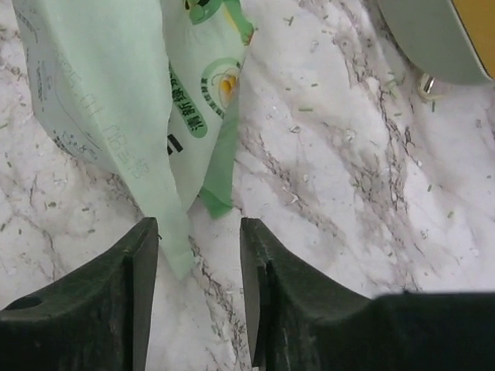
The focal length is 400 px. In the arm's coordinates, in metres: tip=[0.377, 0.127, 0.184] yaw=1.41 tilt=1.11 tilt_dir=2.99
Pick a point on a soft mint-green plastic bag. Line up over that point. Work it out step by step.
Soft mint-green plastic bag: at (136, 31)
Spot straight below the gripper: (210, 249)
Offset right in the picture ≈ -0.026 m
Offset up in the picture ≈ 0.080 m
Picture right, in the arm's axes = (cos(yaw), sin(yaw)) = (cos(1.41), sin(1.41)) = (0.160, 0.987)
Picture up, in the arm's axes = (-sin(yaw), cos(yaw)) = (-0.987, 0.160)
Move = offset right × picture right + offset up × picture up = -0.026 × (0.160, 0.987) + 0.080 × (-0.987, 0.160) = (-0.083, -0.013) m
Goal = tip + move = (0.377, 0.127) + (-0.083, -0.013) = (0.294, 0.114) m
Distance to move = √((-0.083)² + (-0.013)²) = 0.084 m
Lined up before the move (within 0.02 m)? 0.084 ≥ 0.02, so no
